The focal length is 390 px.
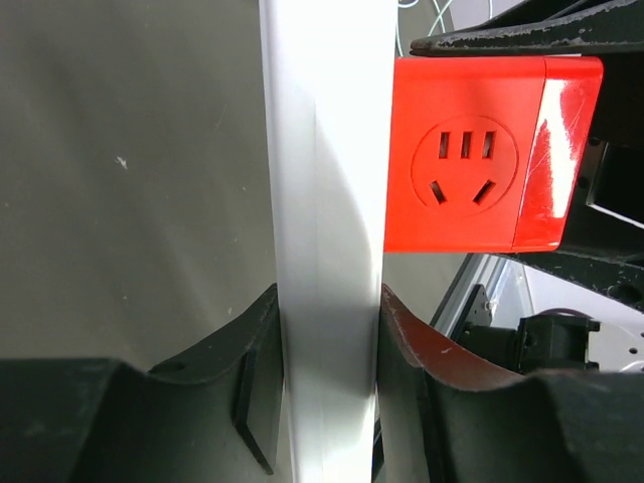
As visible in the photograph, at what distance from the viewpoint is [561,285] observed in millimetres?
738

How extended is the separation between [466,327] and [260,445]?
46.7 cm

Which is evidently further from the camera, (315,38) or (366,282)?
(366,282)

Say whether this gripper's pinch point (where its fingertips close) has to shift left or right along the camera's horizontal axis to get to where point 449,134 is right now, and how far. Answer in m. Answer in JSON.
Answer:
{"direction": "right", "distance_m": 0.034}

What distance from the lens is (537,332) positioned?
436 mm

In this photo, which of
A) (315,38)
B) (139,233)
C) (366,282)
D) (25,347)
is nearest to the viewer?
(315,38)

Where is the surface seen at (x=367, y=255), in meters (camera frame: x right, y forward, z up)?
(0.011, 0.108, -0.004)

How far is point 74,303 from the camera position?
0.182 m

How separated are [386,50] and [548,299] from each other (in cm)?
81.3

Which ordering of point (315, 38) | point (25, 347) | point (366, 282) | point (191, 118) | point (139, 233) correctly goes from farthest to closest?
point (191, 118) > point (139, 233) > point (25, 347) > point (366, 282) > point (315, 38)

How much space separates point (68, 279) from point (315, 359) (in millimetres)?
133

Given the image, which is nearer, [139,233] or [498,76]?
[498,76]

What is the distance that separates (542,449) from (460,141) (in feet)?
0.304

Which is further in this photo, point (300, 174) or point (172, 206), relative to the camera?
point (172, 206)

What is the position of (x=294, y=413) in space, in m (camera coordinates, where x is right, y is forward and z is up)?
(-0.011, 0.127, -0.055)

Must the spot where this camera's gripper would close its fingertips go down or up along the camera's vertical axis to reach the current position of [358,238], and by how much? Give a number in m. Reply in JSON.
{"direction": "up", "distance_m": 0.020}

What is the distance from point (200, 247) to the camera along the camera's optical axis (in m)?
0.233

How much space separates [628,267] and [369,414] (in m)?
0.100

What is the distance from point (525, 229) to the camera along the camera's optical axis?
122 mm

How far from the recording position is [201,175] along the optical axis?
235 mm

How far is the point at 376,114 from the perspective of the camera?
3.77 inches

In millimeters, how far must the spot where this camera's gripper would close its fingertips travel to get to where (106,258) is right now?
119

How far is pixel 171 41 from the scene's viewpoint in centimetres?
22.2

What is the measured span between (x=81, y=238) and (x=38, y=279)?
25 millimetres

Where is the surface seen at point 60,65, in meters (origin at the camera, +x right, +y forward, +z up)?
(-0.123, 0.180, 0.082)

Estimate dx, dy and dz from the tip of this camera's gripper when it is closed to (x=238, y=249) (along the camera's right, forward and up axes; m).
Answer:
(-0.058, 0.106, 0.015)

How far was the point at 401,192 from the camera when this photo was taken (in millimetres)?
119
